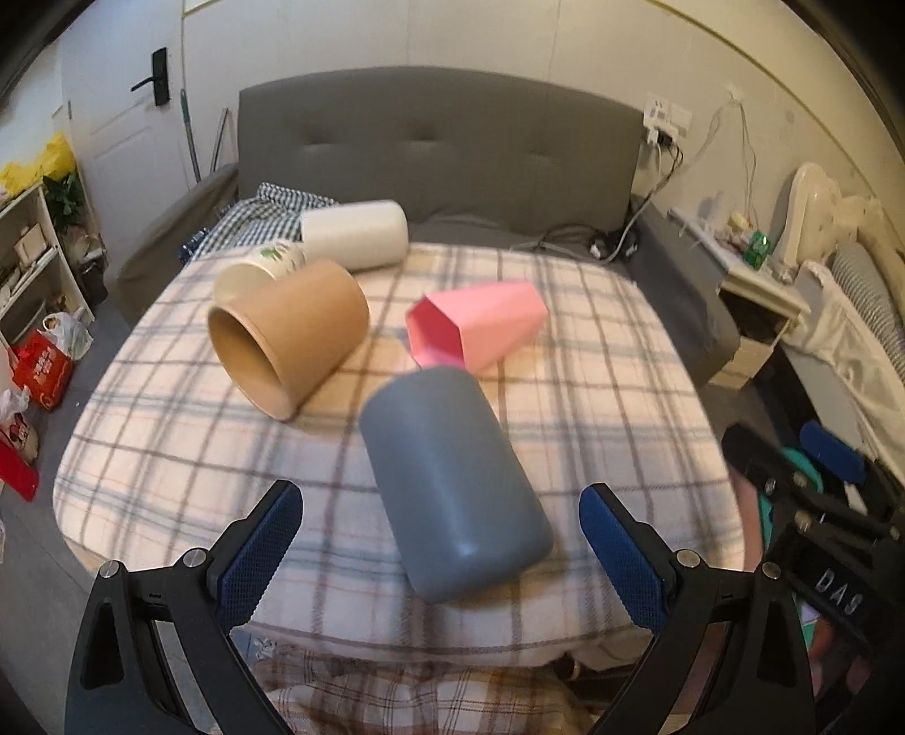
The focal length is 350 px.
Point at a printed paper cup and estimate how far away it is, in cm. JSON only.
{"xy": [258, 268], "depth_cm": 23.2}
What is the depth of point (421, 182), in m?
0.799
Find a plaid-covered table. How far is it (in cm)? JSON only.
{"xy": [594, 407], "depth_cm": 24.8}
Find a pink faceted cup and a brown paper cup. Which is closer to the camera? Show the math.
Pink faceted cup: at (481, 325), depth ≈ 21.5 cm
Brown paper cup: at (288, 334), depth ≈ 18.1 cm
Compare the depths: 18.1 < 21.5
Closer to the camera: brown paper cup
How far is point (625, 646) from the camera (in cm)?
14.1
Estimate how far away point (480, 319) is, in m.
0.215
